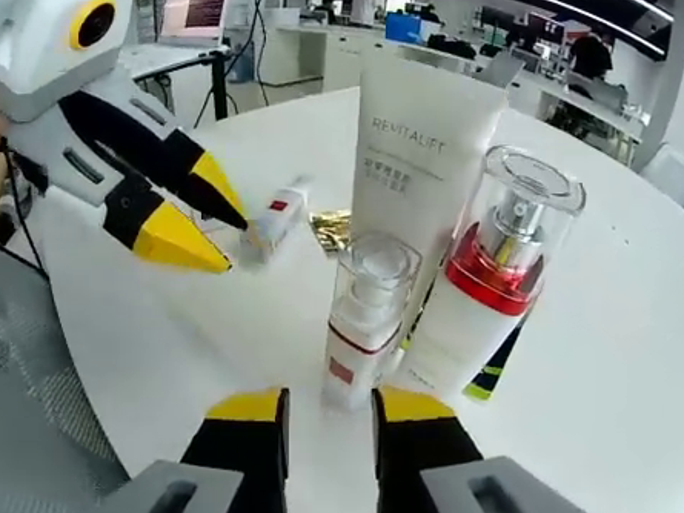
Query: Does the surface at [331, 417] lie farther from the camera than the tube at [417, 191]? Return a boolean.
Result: true
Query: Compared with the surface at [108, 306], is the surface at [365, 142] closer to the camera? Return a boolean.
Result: true
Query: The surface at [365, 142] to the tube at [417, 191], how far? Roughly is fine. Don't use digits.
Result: thirty-one millimetres
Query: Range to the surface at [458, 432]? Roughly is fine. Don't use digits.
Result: seventy-seven millimetres
